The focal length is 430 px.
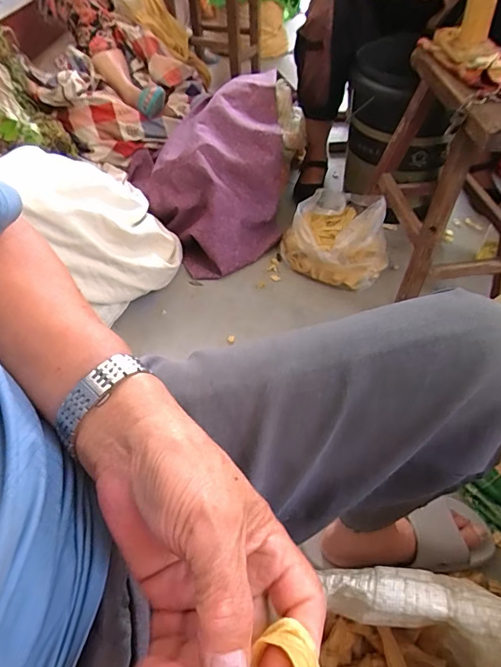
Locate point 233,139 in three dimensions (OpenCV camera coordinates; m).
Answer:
(-0.043, -0.497, 1.111)

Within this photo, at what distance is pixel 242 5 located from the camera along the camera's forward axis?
5.909 feet

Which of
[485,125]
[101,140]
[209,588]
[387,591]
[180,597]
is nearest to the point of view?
[209,588]

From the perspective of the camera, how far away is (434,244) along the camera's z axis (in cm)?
86.0

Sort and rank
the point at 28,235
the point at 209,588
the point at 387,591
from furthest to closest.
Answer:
the point at 387,591 > the point at 28,235 > the point at 209,588

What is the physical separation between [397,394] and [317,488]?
0.310 feet

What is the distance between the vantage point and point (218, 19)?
2.06 meters

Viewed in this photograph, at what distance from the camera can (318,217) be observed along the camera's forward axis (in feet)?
3.66

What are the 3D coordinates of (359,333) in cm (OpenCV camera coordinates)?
(8.2, 0.0, 32.7)

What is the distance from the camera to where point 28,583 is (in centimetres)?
20.1

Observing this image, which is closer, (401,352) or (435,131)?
(401,352)

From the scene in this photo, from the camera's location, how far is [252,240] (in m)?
1.16

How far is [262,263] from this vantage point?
111.4 centimetres

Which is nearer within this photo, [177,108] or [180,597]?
[180,597]

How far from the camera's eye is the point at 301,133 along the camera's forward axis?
114.8cm

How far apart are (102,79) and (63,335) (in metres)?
1.59

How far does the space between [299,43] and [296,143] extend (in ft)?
0.74

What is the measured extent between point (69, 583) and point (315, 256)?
916 mm

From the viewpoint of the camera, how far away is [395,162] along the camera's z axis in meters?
1.08

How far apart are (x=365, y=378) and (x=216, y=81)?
2.08 meters

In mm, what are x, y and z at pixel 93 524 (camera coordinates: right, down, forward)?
(-90, 110, 250)

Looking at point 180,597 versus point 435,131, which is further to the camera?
point 435,131

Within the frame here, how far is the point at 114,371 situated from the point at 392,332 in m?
0.20
